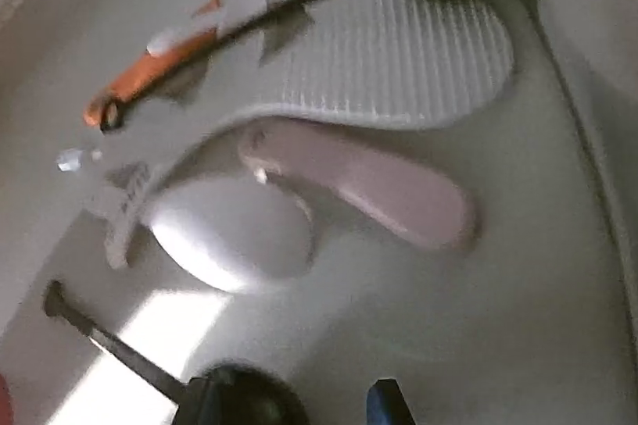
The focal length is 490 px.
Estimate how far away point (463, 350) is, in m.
0.12
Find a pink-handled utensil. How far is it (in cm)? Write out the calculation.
Pixel: (371, 191)
Edges: (349, 204), (374, 145)
Size in pixels = √((374 − 349)² + (204 − 145)²) = 64 px
Physical size ≈ 2.0 cm
Depth = focal length × physical size / size in pixels = 490 × 2.0 / 64 = 15.3 cm
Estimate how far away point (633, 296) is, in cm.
9.6
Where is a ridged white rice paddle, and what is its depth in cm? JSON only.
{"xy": [403, 58], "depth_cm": 14.0}
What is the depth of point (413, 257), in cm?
13.7
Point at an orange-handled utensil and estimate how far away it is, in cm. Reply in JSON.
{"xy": [152, 73], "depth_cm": 22.9}
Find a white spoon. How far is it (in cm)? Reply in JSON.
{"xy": [231, 245], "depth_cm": 15.9}
